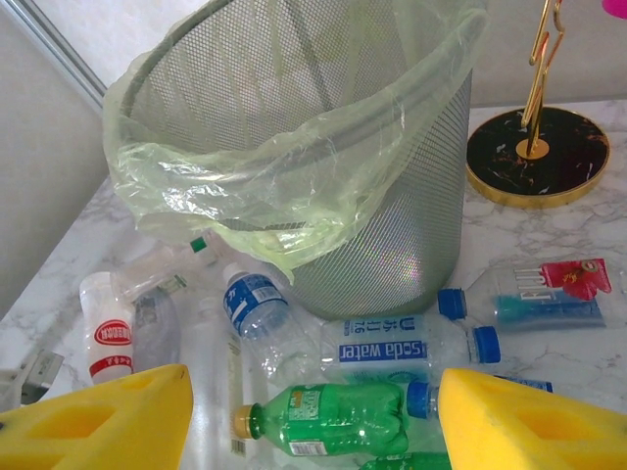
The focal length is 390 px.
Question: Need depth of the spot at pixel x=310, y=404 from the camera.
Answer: 33.6 centimetres

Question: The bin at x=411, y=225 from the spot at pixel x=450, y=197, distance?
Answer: 4.9 centimetres

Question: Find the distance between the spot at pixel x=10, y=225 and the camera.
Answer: 70.3 centimetres

